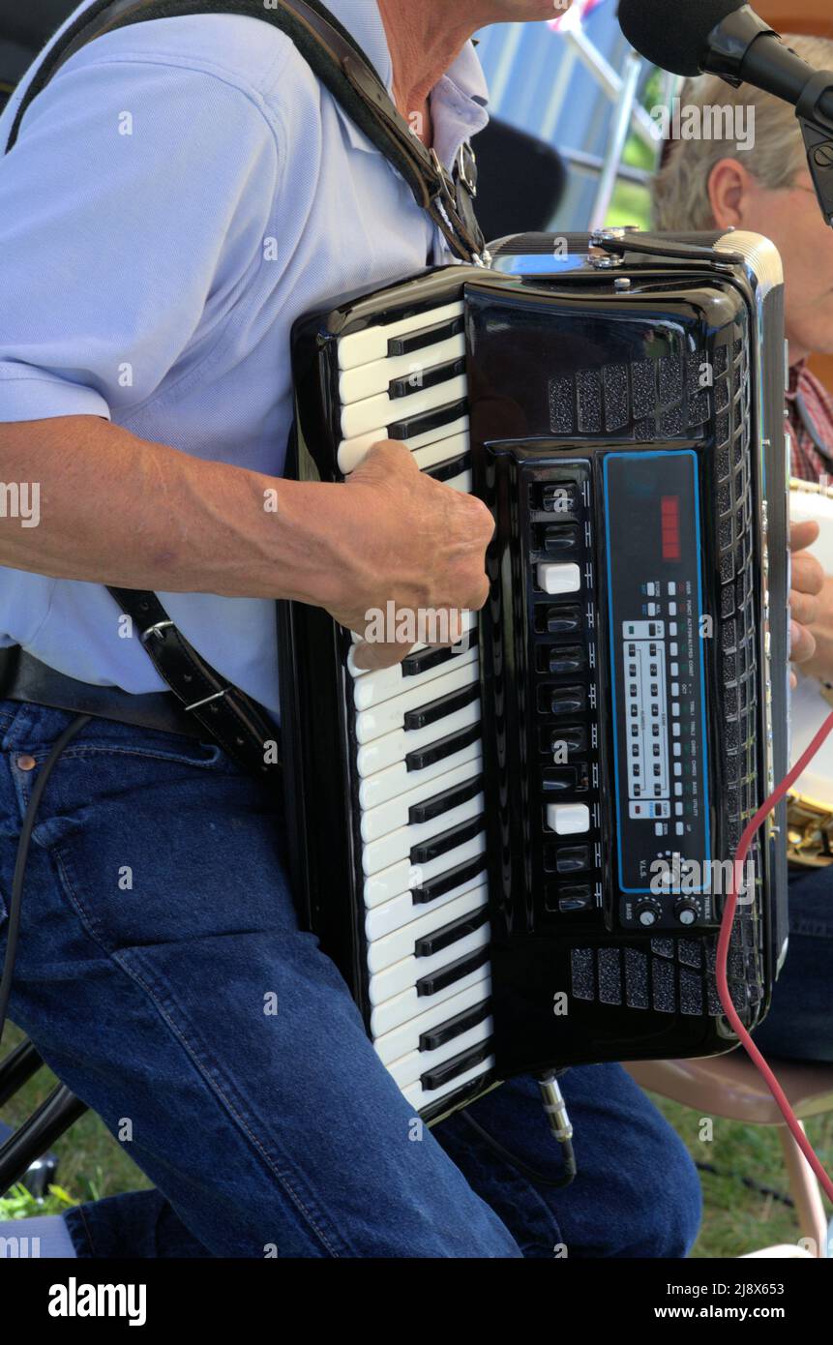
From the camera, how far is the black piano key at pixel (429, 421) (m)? 1.332 m.
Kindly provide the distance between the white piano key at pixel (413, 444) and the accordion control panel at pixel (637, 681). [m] 0.206 m.
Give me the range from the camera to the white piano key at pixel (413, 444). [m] 1.329 m.
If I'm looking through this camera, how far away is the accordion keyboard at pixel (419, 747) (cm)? 136.9 cm.
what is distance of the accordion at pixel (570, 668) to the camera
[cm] 139.0 cm.
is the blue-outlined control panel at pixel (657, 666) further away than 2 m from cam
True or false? False.
